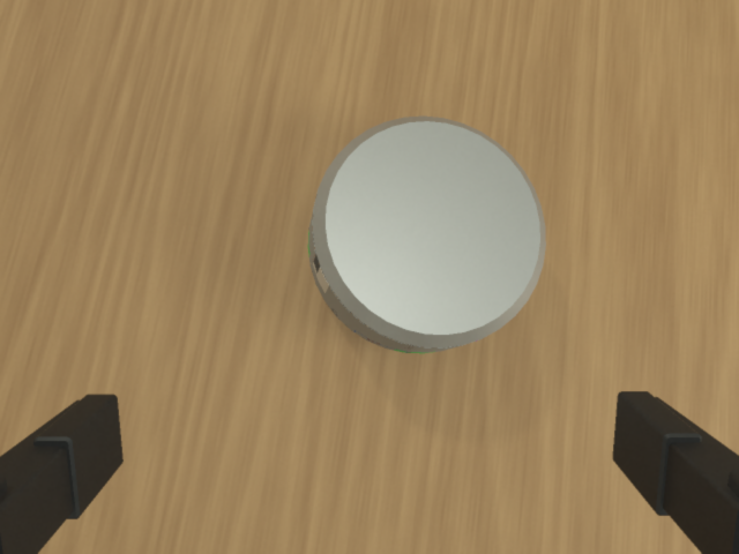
| true distance the can @ (425, 236) to the surface at (512, 122) | 8.7 centimetres |
| the surface at (635, 219) range from camera | 26.1 centimetres |
| nearest pick (the can @ (425, 236), the surface at (512, 122)) | the can @ (425, 236) |
| the surface at (158, 173) depth estimate | 23.2 centimetres |
| farther from camera (the surface at (124, 528) vs the surface at (566, 404)) | the surface at (566, 404) |
| the surface at (124, 204) distance to camera | 22.7 centimetres |
| estimated 3D distance, the surface at (635, 219) to the surface at (566, 404) | 8.7 centimetres |
